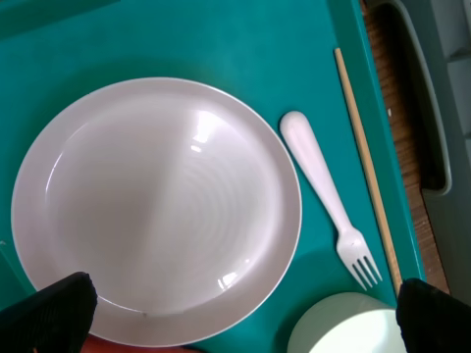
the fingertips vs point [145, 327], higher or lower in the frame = higher
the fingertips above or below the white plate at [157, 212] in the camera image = below
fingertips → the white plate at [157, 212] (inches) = 5.7
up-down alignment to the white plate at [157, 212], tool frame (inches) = down by 1.9
